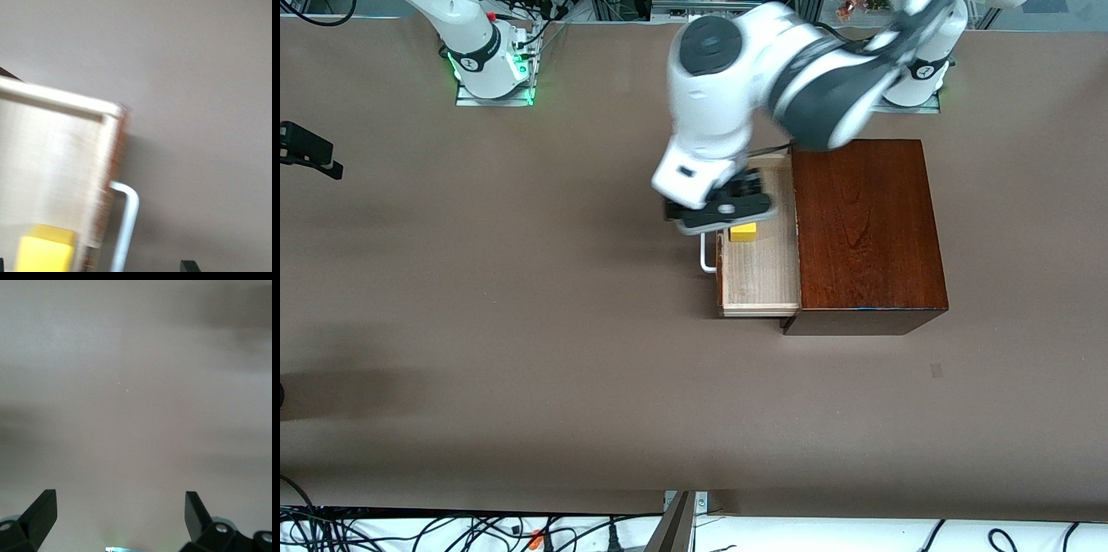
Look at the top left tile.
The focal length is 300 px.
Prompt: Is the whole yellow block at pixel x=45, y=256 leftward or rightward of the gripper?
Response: To line up with the whole yellow block at pixel x=45, y=256, the gripper must shift left.

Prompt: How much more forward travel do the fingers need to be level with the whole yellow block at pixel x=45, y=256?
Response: Moving straight along its axis, the tool tip reaches the level of the whole yellow block at pixel x=45, y=256 after 0.136 meters.

